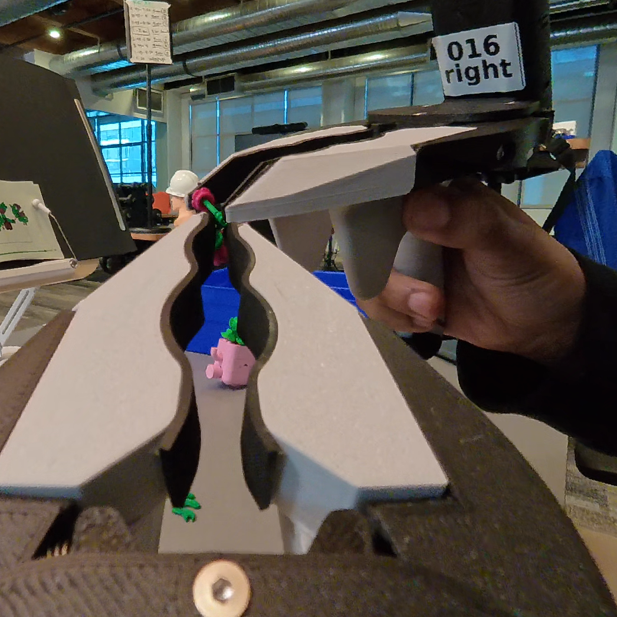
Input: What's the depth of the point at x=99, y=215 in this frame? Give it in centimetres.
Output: 62.6 cm
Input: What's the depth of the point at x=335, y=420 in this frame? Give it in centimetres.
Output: 7.7 cm
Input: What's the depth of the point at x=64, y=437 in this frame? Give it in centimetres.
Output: 6.7 cm
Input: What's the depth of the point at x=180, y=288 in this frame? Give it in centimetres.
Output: 9.9 cm
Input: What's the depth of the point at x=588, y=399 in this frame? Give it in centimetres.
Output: 27.2 cm
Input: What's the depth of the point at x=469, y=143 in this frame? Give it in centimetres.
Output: 16.6 cm
